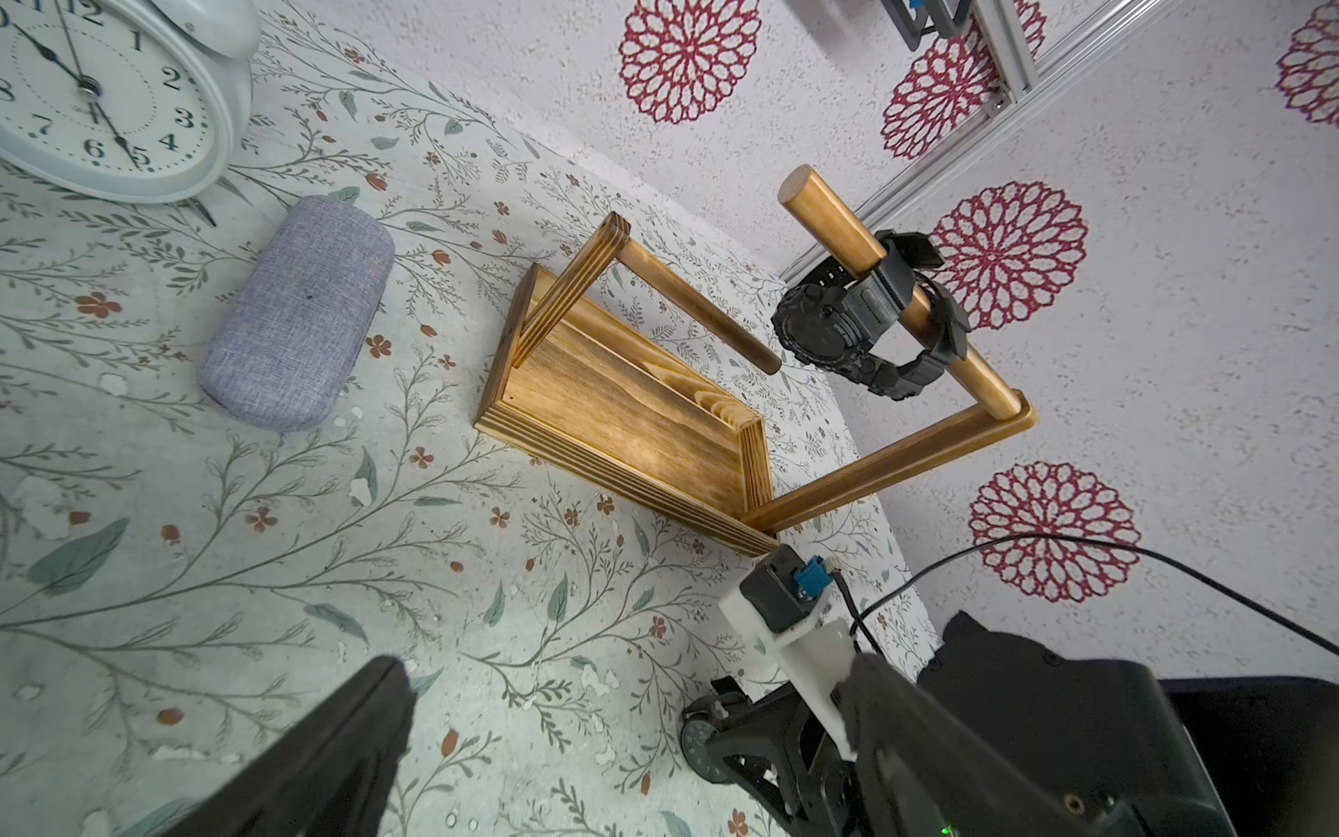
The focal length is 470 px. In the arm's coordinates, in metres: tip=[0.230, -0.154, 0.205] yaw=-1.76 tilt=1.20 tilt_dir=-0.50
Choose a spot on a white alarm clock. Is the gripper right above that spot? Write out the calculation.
White alarm clock: pixel (123, 77)
Spot straight below the gripper: (381, 731)
Gap right in the picture ~ -0.194 m
Gap up in the picture ~ 0.226 m
Picture right, in the arm's axes = (cos(yaw), sin(yaw)) = (cos(-1.76), sin(-1.76)) = (-0.188, -0.982)
Picture up, in the arm's axes = (-sin(yaw), cos(yaw)) = (0.982, -0.188)
Move = gap right * picture right + gap up * picture up = -0.194 * (-0.188, -0.982) + 0.226 * (0.982, -0.188) = (0.258, 0.148) m
Goal = tip + move = (0.230, -0.154) + (0.258, 0.148) = (0.488, -0.006) m
Length of the move = sqrt(0.258**2 + 0.148**2) = 0.297 m
Lined up (within 0.02 m)? 0.297 >= 0.02, so no
